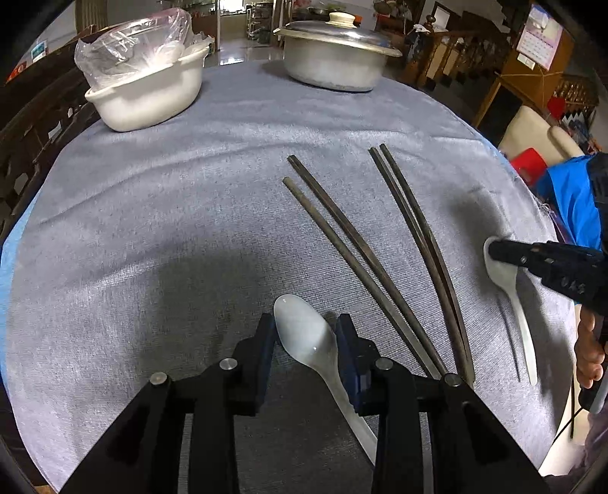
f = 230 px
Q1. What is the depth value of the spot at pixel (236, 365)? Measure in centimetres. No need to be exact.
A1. 7 centimetres.

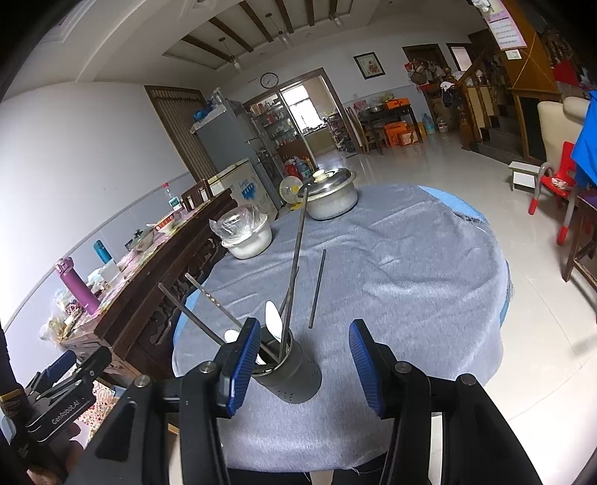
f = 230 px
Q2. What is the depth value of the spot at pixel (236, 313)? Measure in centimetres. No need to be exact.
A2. 53 centimetres.

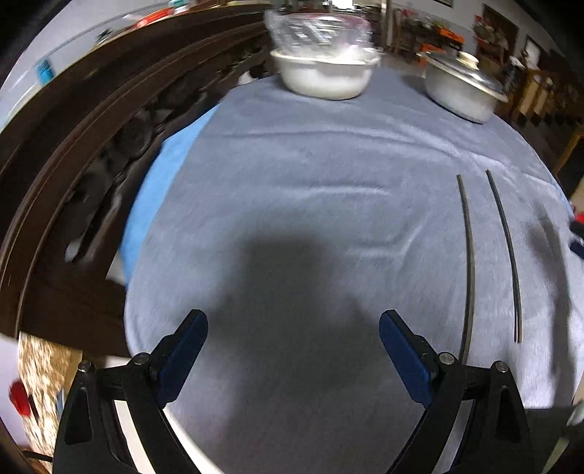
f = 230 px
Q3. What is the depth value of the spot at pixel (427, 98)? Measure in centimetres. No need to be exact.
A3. 33 centimetres.

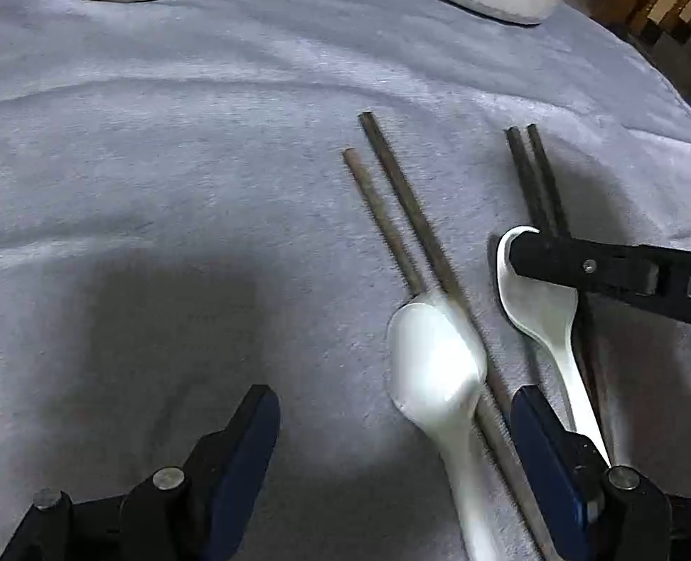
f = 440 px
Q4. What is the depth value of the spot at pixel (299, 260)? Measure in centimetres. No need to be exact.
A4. 16 centimetres.

